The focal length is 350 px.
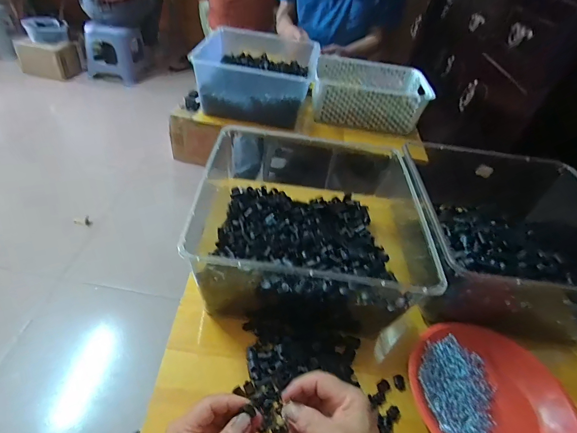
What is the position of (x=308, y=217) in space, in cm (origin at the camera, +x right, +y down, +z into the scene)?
(3.3, 0.1, 59.4)

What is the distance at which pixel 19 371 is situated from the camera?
2.938 feet

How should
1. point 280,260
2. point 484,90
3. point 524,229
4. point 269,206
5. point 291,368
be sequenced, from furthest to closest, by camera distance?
point 484,90
point 524,229
point 269,206
point 280,260
point 291,368

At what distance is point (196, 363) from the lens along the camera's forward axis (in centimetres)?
43.2

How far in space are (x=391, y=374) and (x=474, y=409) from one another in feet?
0.317

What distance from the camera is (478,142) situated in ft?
3.460

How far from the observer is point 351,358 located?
0.465m

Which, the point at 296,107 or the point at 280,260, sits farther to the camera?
the point at 296,107

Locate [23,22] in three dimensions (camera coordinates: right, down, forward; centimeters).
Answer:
(-166.7, -121.6, 204.7)

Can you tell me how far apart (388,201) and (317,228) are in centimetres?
20.7

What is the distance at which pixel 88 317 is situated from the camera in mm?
1100

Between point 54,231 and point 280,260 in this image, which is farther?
point 54,231

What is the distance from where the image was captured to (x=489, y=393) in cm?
46.2

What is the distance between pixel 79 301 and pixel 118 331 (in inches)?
6.49

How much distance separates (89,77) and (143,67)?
0.373m

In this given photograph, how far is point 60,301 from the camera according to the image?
3.440 feet

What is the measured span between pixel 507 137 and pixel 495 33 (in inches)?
13.25

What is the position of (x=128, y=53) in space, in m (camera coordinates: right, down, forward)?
(-1.039, -1.054, 2.169)

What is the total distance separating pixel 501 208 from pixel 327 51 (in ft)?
2.635

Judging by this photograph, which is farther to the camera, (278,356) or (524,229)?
(524,229)

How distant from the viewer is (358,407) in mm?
319

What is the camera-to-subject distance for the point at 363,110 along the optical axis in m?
0.930

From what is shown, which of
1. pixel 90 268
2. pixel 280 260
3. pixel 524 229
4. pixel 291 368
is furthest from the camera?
pixel 90 268
